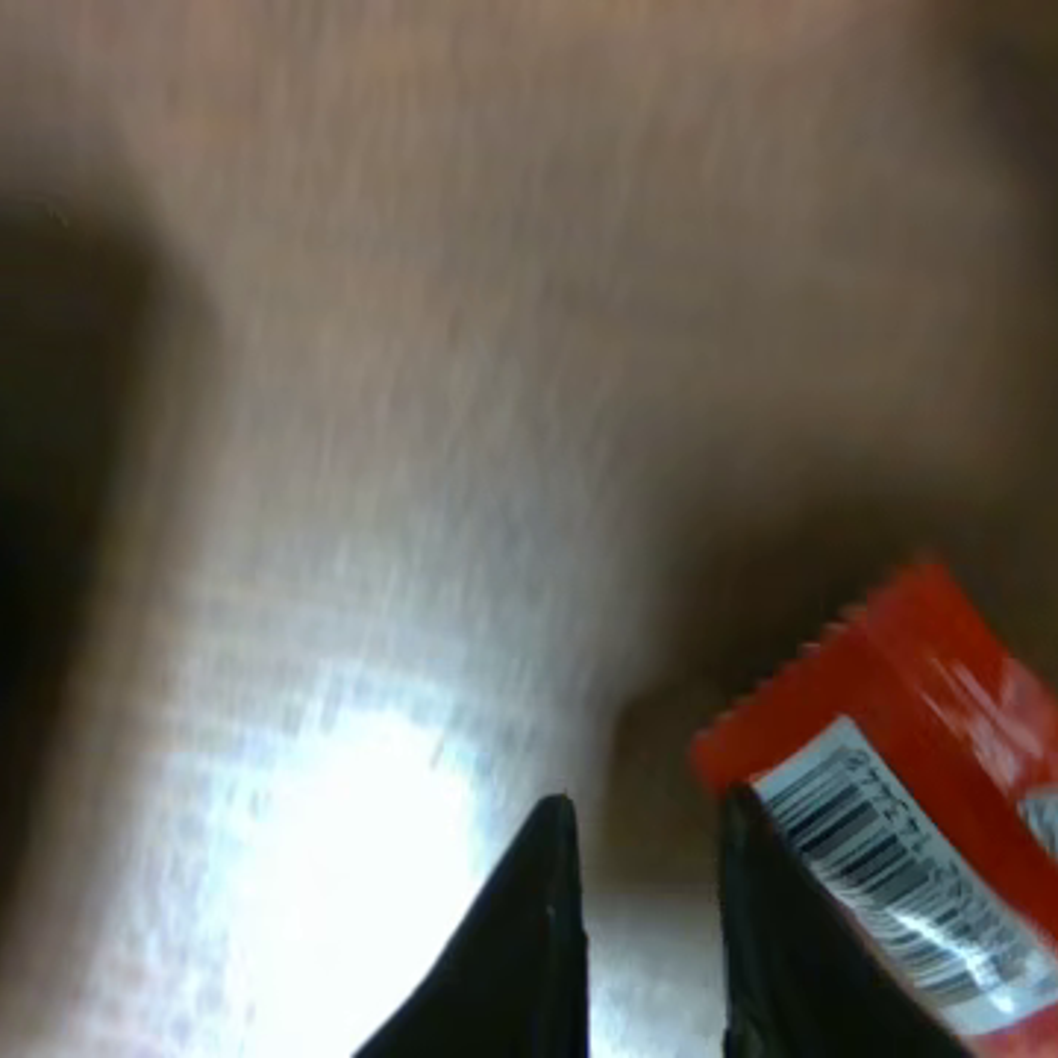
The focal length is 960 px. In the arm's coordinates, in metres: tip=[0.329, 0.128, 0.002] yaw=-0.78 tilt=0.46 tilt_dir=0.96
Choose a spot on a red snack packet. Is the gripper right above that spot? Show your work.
Red snack packet: pixel (903, 747)
Spot straight below the gripper: (631, 835)
Gap right in the image ≈ 0.028 m
Gap up in the image ≈ 0.013 m
Image right, in the arm's axes = (cos(yaw), sin(yaw)) = (cos(-0.78), sin(-0.78)) = (0.711, -0.703)
Image up, in the arm's axes = (-sin(yaw), cos(yaw)) = (0.703, 0.711)
Move = gap right * image right + gap up * image up = 0.028 * (0.711, -0.703) + 0.013 * (0.703, 0.711) = (0.029, -0.010) m
Target = tip + move = (0.329, 0.128) + (0.029, -0.010) = (0.358, 0.118) m
Distance to move = sqrt(0.029^2 + (-0.010)^2) = 0.031 m
Lined up (within 0.02 m)? 0.031 >= 0.02, so no
